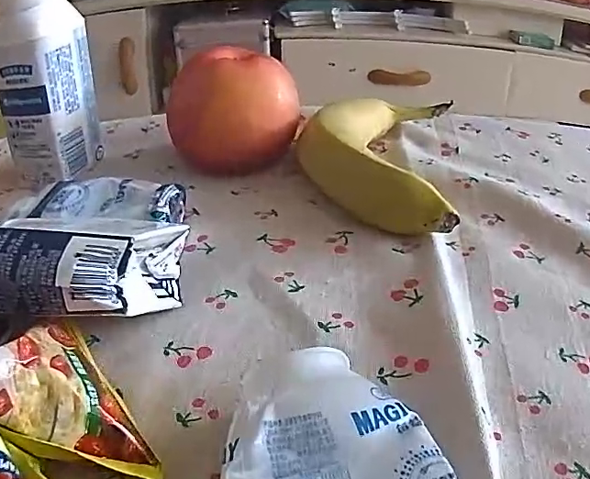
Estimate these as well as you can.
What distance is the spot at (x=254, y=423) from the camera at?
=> 14.8cm
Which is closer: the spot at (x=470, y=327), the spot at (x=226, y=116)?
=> the spot at (x=470, y=327)
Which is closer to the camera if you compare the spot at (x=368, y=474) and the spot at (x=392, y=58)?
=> the spot at (x=368, y=474)
